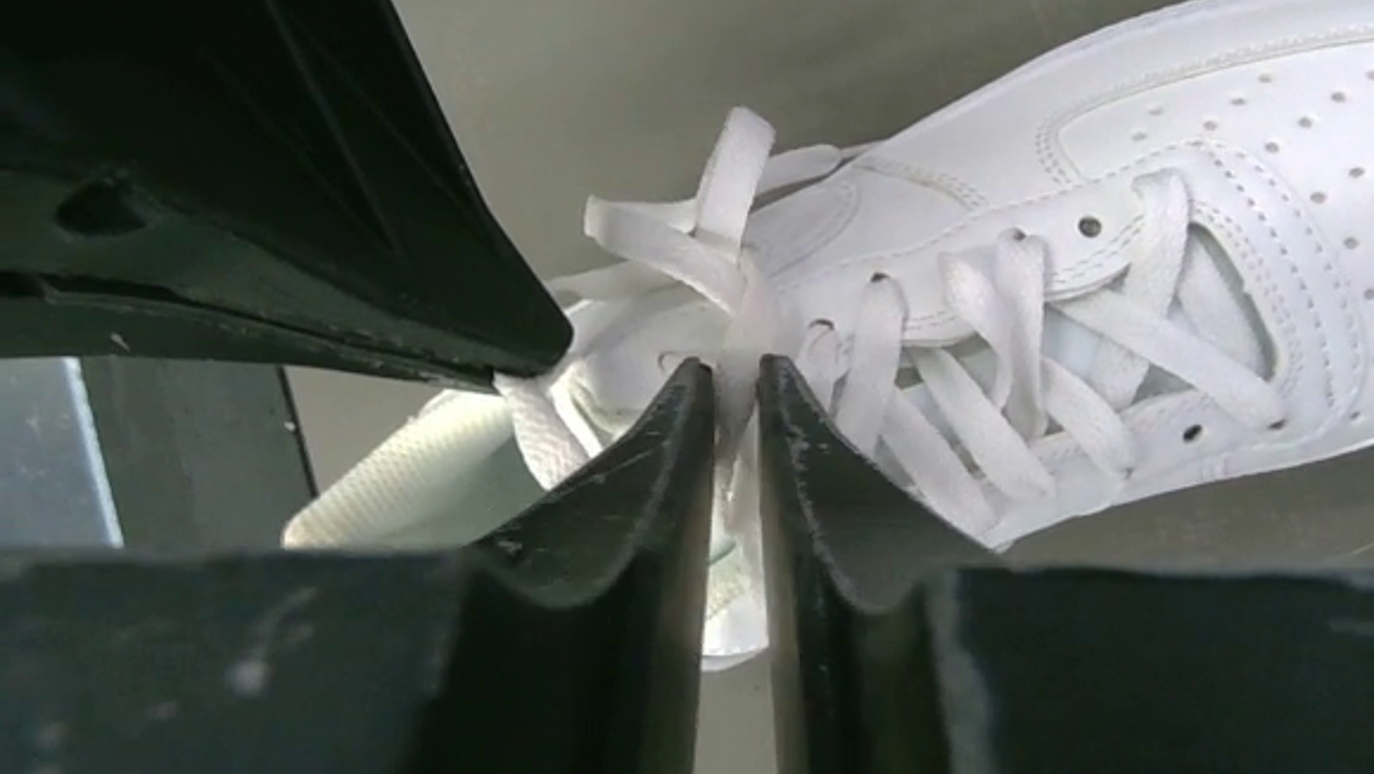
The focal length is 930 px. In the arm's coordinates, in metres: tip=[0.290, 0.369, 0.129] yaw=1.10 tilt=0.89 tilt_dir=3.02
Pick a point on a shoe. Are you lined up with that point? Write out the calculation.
Shoe: pixel (1211, 245)
Where the gripper would land if it went straight down: (899, 305)
Offset right in the image ≈ 0.071 m
Offset up in the image ≈ 0.022 m
Image right, in the arm's axes = (cos(yaw), sin(yaw)) = (cos(1.10), sin(1.10)) = (0.454, 0.891)
Image up, in the arm's axes = (-sin(yaw), cos(yaw)) = (-0.891, 0.454)
Move = offset right × image right + offset up × image up = 0.071 × (0.454, 0.891) + 0.022 × (-0.891, 0.454) = (0.013, 0.073) m
Target = tip + move = (0.290, 0.369) + (0.013, 0.073) = (0.303, 0.442) m
Length of the move = √(0.013² + 0.073²) = 0.074 m
Lined up (within 0.02 m)? 0.074 ≥ 0.02, so no
